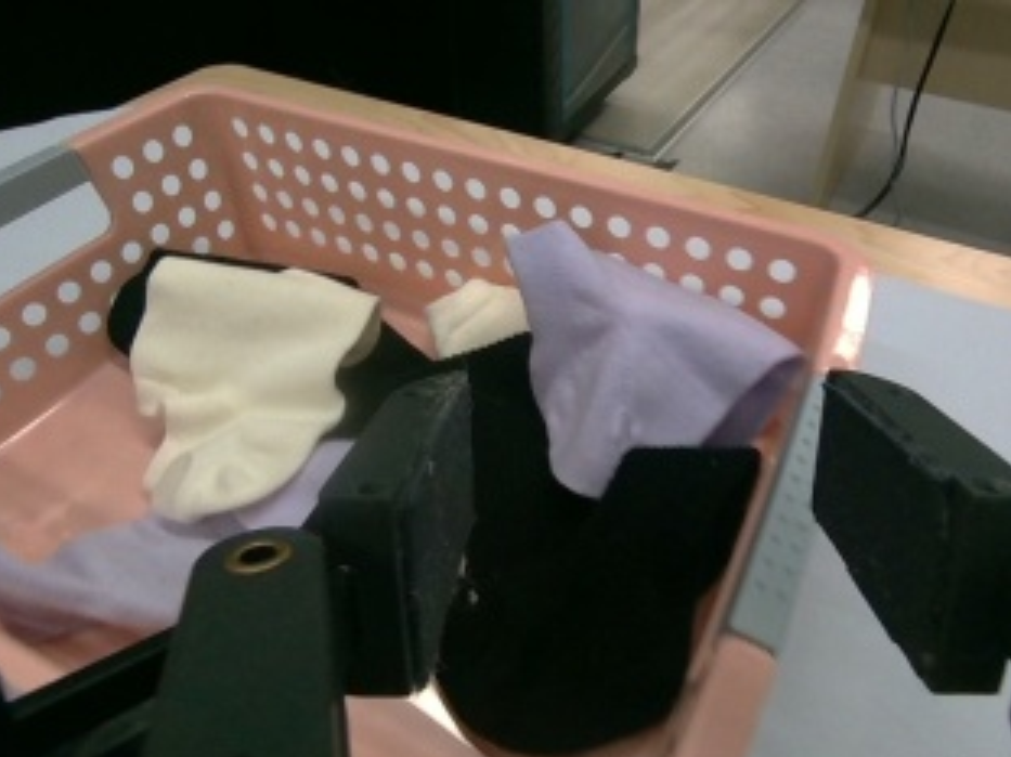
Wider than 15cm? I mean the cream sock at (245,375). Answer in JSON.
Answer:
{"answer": false}
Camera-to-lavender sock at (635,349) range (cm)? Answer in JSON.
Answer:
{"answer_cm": 21.5}
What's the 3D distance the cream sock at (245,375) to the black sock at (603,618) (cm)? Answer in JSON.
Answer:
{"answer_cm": 16.2}
